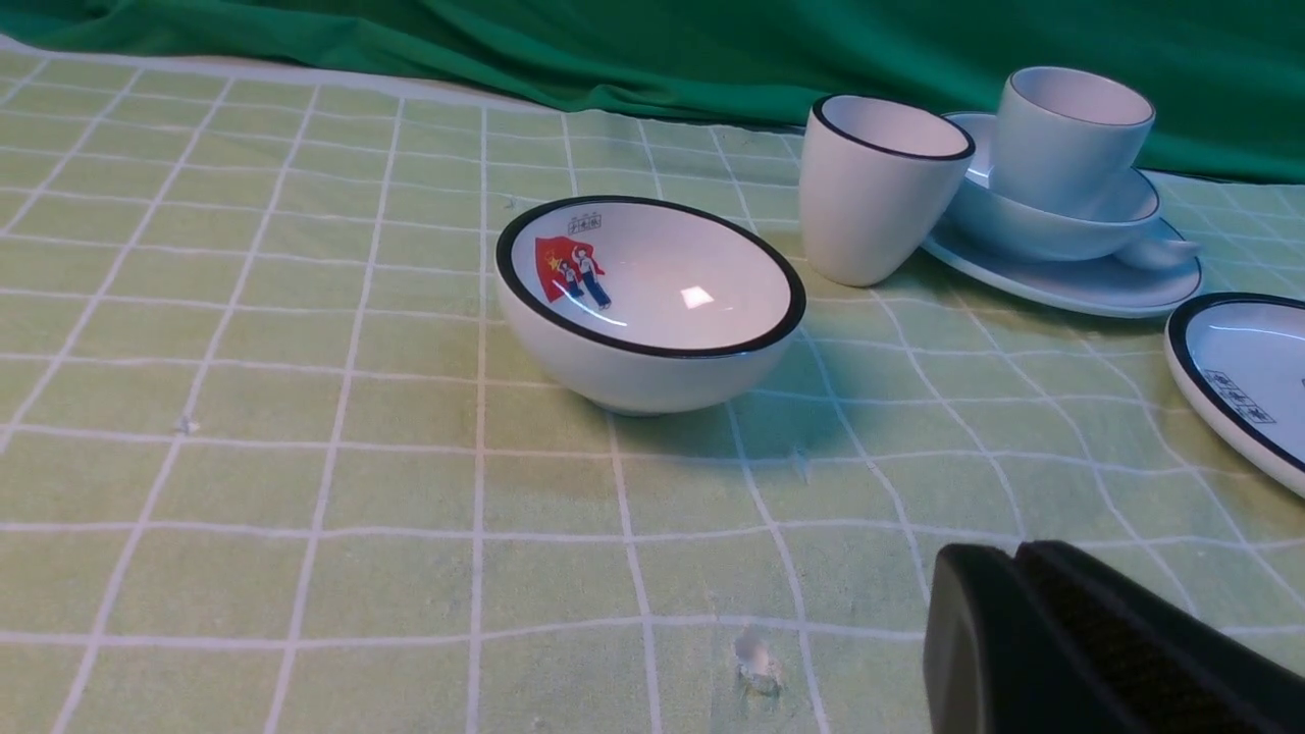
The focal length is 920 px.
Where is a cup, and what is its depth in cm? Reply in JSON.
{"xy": [885, 154], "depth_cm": 39.4}
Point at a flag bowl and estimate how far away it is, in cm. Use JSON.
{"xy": [649, 297], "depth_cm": 37.5}
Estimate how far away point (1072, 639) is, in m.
0.096
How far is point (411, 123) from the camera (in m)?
0.515
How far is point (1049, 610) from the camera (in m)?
0.099
